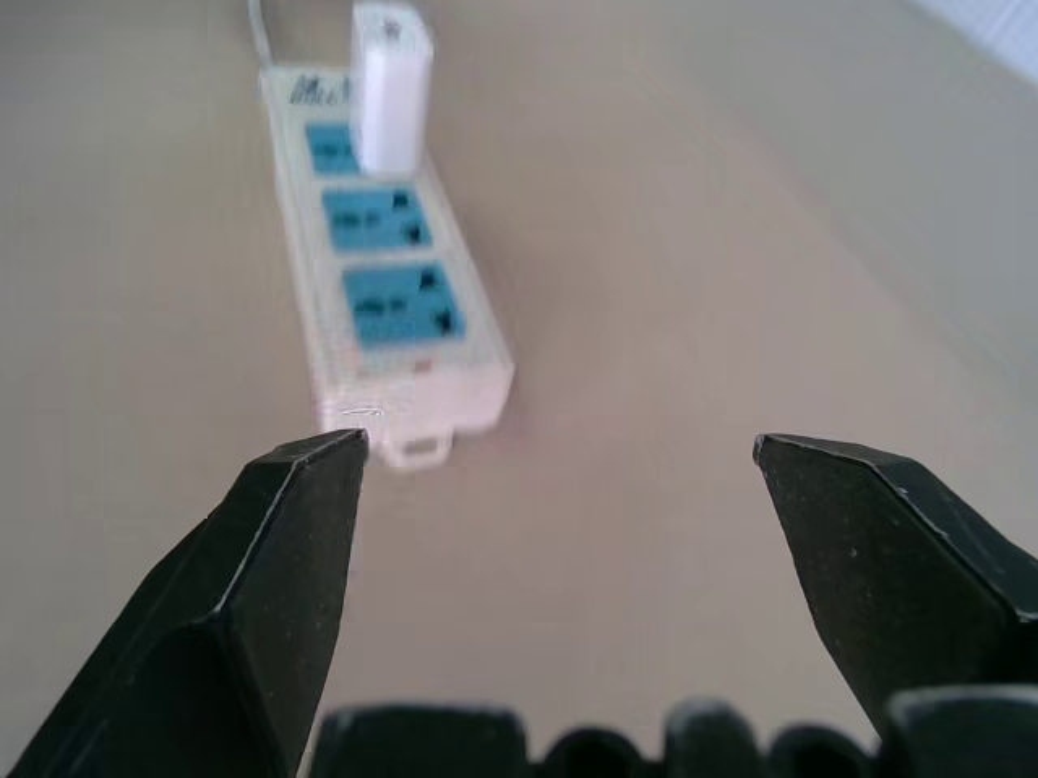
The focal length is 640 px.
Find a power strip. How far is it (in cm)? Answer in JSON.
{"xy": [412, 365], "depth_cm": 19.5}
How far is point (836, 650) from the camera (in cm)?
8.1
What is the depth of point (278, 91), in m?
0.27
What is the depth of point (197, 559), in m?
0.06
